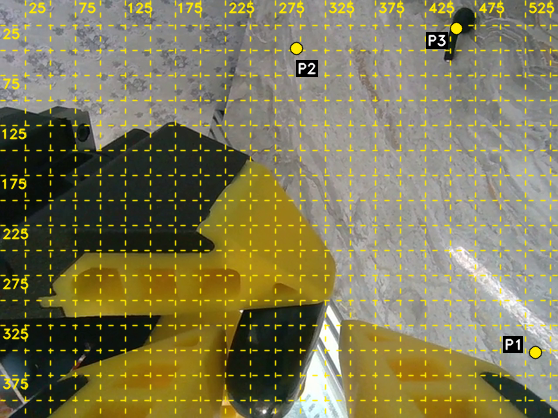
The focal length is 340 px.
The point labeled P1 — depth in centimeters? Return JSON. {"result_cm": 19.2}
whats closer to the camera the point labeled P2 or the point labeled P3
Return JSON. {"result": "point labeled P3"}
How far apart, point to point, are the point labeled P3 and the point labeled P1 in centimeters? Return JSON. {"result_cm": 20.8}
